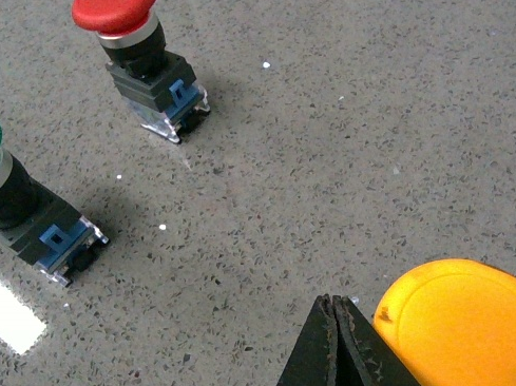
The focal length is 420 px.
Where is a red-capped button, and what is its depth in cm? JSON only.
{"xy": [117, 1], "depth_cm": 17.6}
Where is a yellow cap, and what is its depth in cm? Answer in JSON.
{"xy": [483, 344], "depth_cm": 8.2}
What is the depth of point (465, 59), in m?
0.23
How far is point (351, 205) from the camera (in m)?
0.19
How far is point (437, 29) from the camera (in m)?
0.25
